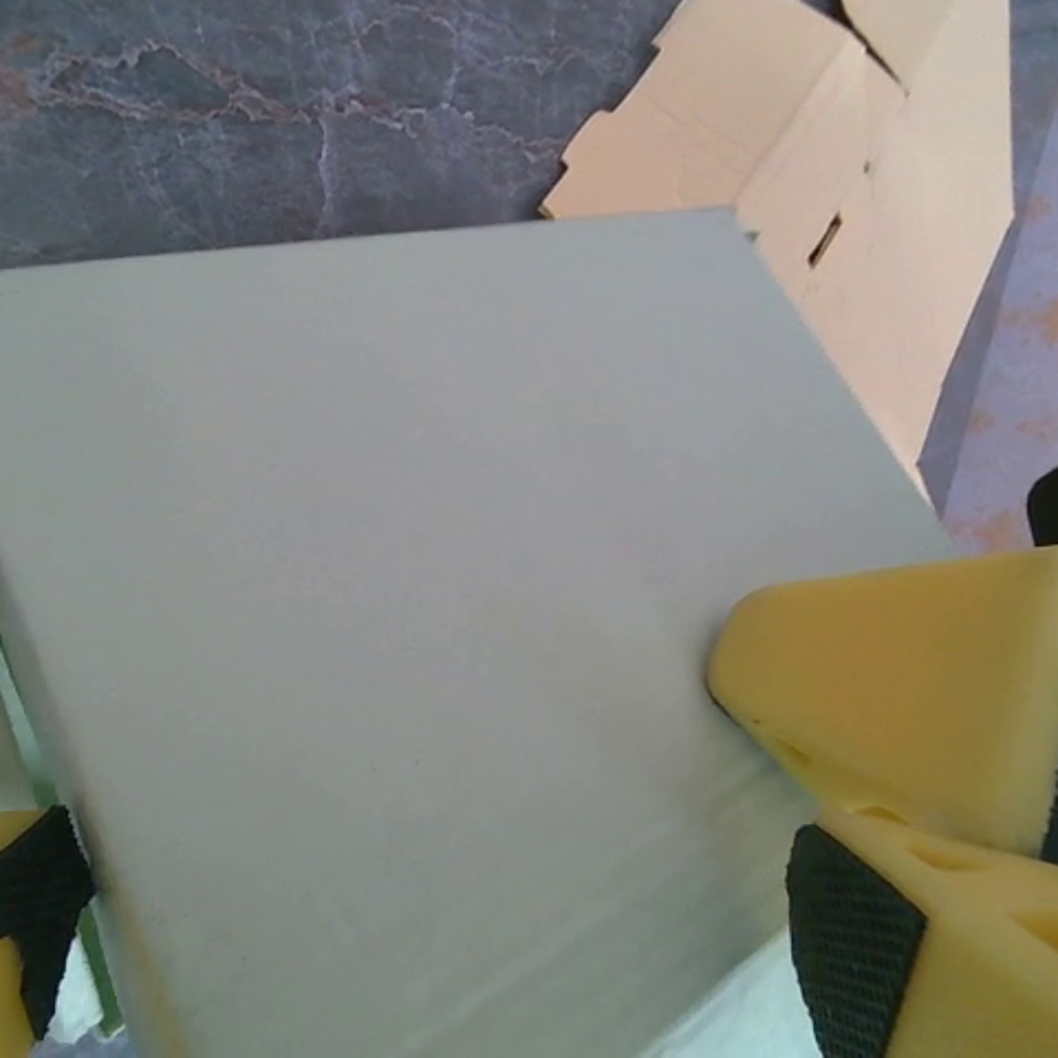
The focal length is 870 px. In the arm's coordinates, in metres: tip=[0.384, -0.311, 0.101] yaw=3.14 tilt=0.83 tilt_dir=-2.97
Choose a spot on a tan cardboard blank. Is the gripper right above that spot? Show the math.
Tan cardboard blank: pixel (862, 166)
Spot straight below the gripper: (434, 851)
Error right in the picture ≈ 0.234 m
Error up in the picture ≈ 0.080 m
Picture right, in the arm's axes = (cos(yaw), sin(yaw)) = (cos(3.14), sin(3.14)) = (-1.000, 0.002)
Picture up, in the arm's axes = (-sin(yaw), cos(yaw)) = (-0.002, -1.000)
Move = error right · picture right + error up · picture up = 0.234 · (-1.000, 0.002) + 0.080 · (-0.002, -1.000) = (-0.234, -0.080) m
New position = tip + move = (0.384, -0.311) + (-0.234, -0.080) = (0.150, -0.391) m
Distance to move = √((-0.234)² + (-0.080)²) = 0.247 m
Lined up (within 0.02 m)? 0.247 ≥ 0.02, so no
